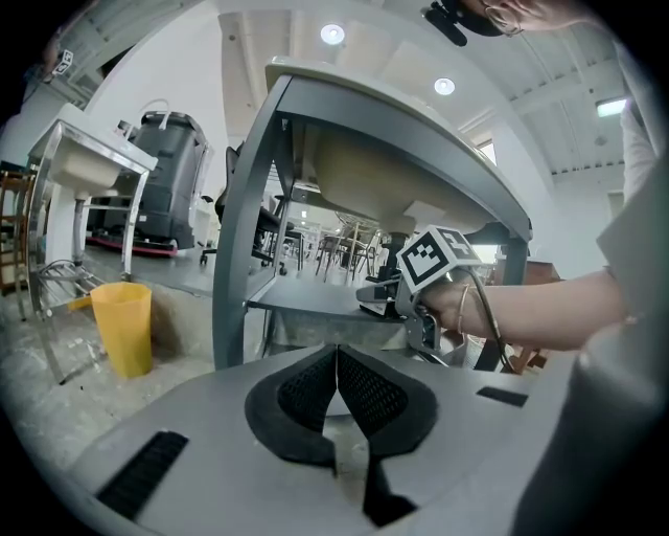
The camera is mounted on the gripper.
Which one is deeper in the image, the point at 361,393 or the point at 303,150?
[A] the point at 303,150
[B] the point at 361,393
[A]
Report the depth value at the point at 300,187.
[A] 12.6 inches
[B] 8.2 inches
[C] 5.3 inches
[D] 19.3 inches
[D]
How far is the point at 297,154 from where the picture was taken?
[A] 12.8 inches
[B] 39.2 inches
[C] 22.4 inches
[A]
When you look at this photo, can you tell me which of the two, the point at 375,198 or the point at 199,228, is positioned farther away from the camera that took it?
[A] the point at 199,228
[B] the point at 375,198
[A]
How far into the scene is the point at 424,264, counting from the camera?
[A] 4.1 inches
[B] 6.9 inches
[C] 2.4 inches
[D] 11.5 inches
[B]
